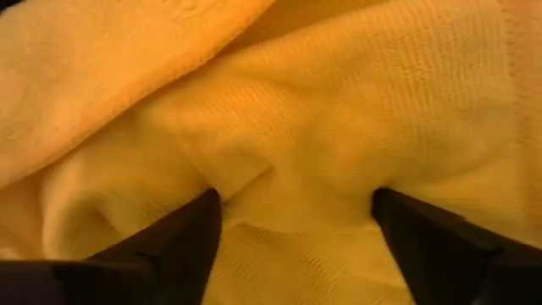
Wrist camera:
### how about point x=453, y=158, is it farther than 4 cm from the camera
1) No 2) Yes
2)

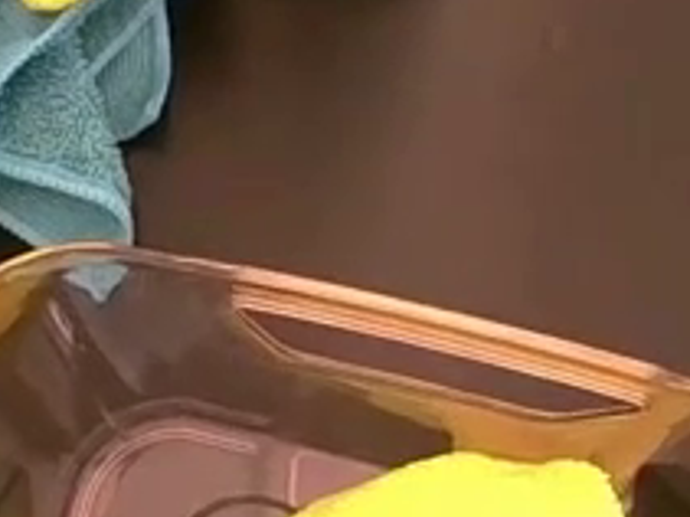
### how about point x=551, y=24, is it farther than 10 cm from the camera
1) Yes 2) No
1)

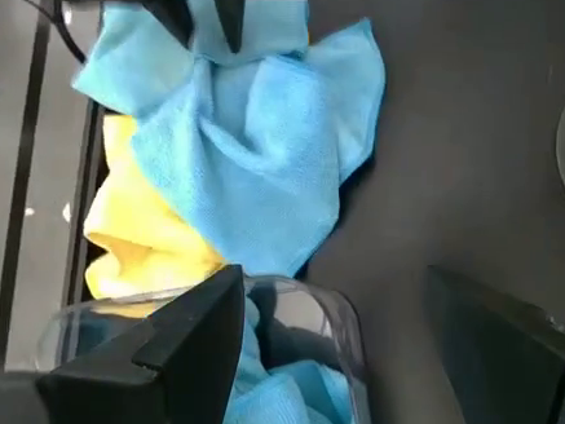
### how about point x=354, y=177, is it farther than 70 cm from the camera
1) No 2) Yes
1)

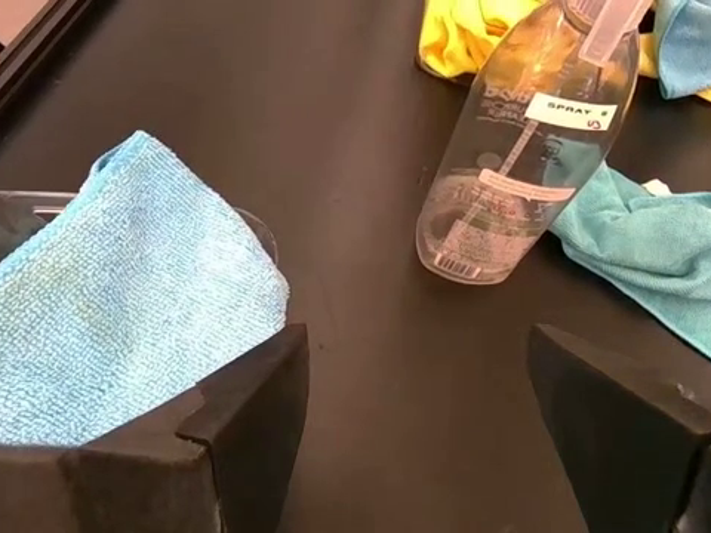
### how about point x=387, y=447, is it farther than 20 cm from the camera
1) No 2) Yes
2)

